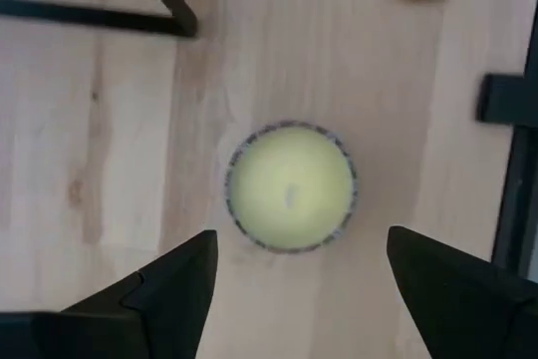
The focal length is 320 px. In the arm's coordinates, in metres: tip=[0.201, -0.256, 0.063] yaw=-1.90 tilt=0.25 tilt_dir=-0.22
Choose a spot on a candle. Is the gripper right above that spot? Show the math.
Candle: at (292, 186)
Spot straight below the gripper: (295, 216)
Error right in the picture ~ -0.001 m
Error up in the picture ~ 0.013 m
Picture right, in the arm's axes = (cos(yaw), sin(yaw)) = (cos(-1.90), sin(-1.90)) = (-0.323, -0.946)
Picture up, in the arm's axes = (-sin(yaw), cos(yaw)) = (0.946, -0.323)
Move = error right * picture right + error up * picture up = -0.001 * (-0.323, -0.946) + 0.013 * (0.946, -0.323) = (0.013, -0.003) m
New position = tip + move = (0.201, -0.256) + (0.013, -0.003) = (0.214, -0.259) m
Length of the move = sqrt(0.013**2 + (-0.003)**2) = 0.013 m
Lined up (within 0.02 m)? 0.013 < 0.02, so yes
